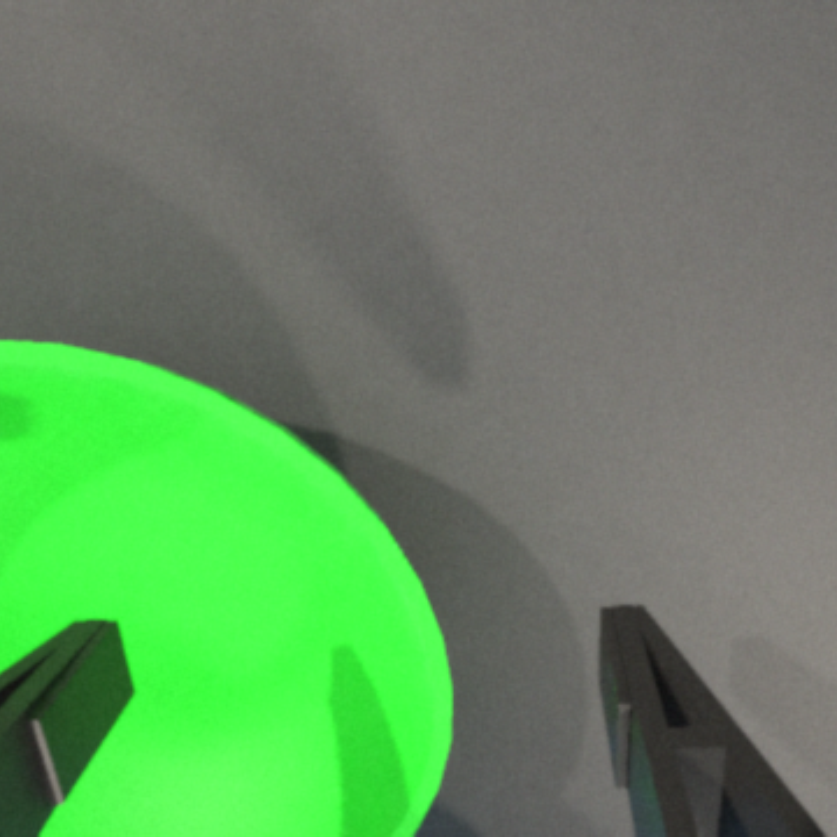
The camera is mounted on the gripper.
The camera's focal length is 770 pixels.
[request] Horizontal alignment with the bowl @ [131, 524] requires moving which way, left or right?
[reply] Left
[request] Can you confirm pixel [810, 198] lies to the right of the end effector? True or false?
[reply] True
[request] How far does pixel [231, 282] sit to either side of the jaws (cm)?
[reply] Left 2.8 centimetres
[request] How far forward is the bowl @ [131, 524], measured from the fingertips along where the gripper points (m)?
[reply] Approximately 0.039 metres
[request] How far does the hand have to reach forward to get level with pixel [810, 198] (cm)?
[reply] Approximately 4.0 centimetres
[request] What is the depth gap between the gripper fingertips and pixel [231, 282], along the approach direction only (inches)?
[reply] Approximately 1.7 inches
